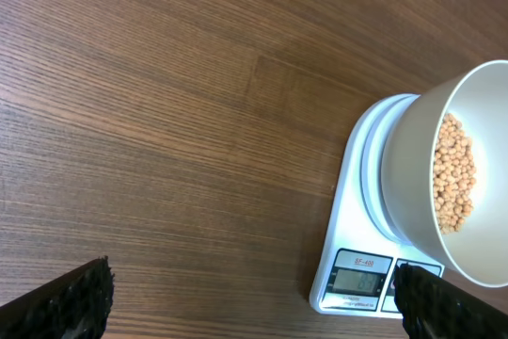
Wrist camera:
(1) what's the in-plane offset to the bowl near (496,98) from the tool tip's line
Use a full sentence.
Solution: Centering the claw on the bowl means moving it 205 millimetres right and 13 millimetres up.
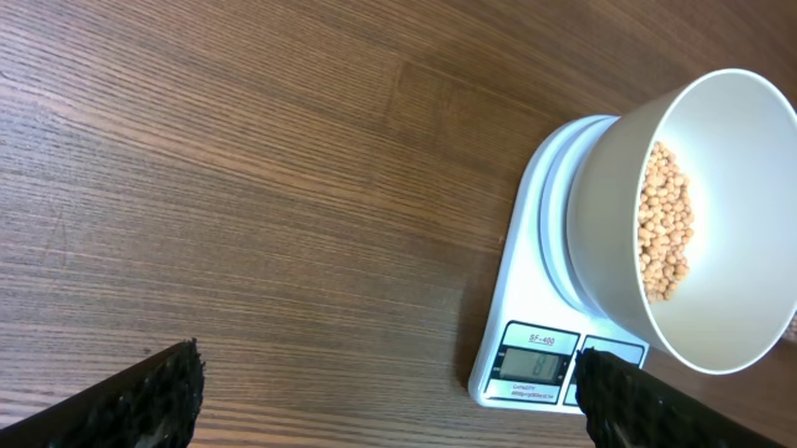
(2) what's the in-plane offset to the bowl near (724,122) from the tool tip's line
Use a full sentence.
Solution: Centering the claw on the bowl means moving it 209 millimetres right and 18 millimetres up.
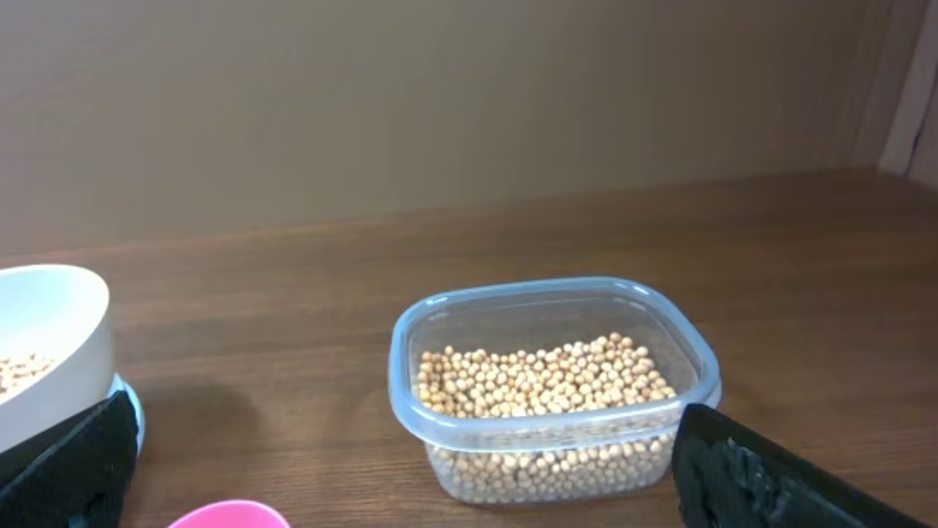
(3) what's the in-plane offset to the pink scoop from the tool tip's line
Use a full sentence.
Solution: Centering the claw on the pink scoop means moving it 78 millimetres left and 166 millimetres down.
